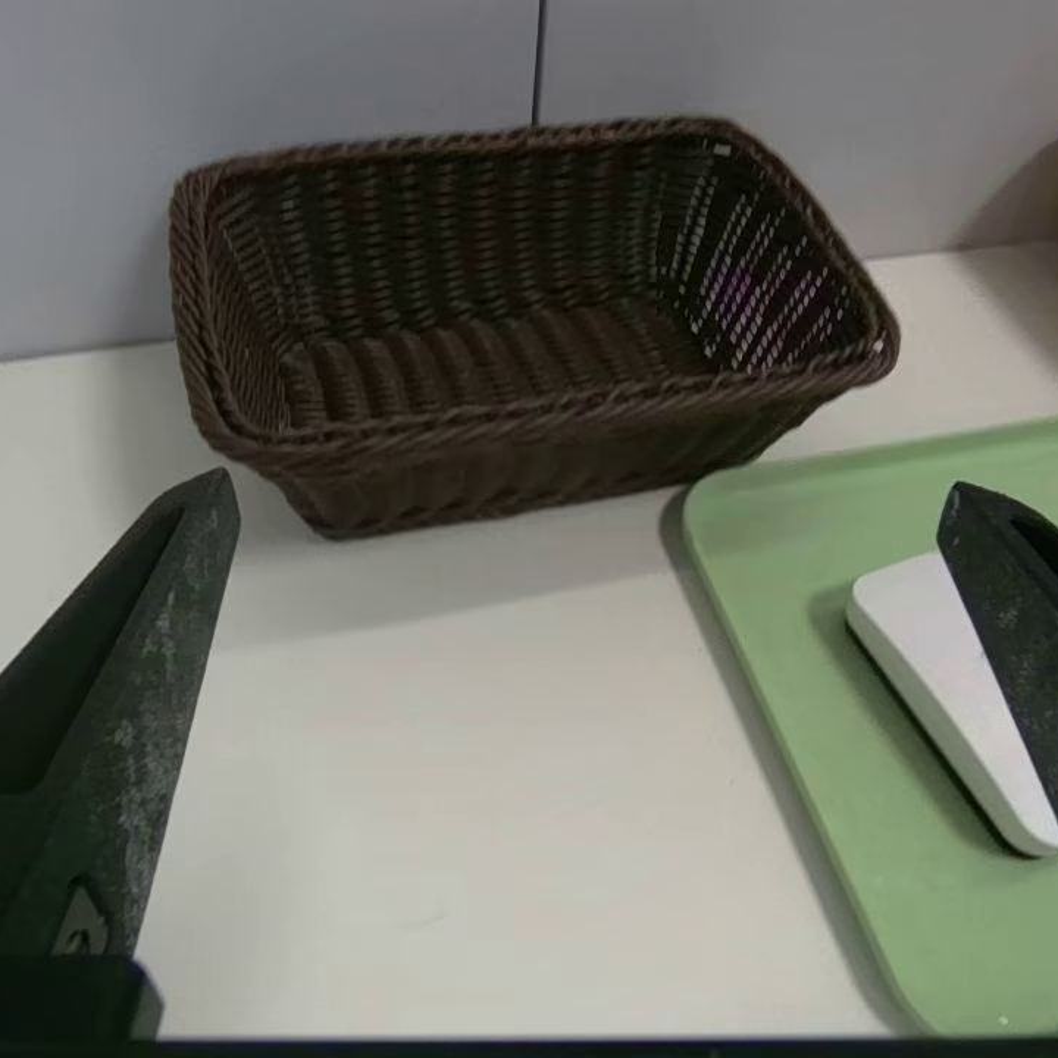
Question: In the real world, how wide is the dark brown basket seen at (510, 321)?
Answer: In reality, the dark brown basket seen at (510, 321) is 18.9 centimetres wide.

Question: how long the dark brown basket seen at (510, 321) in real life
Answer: The estimated length of the dark brown basket seen at (510, 321) is 29.7 centimetres.

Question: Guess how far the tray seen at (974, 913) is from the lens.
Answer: Relative to the camera, the tray seen at (974, 913) sits at a depth of 34.6 centimetres.

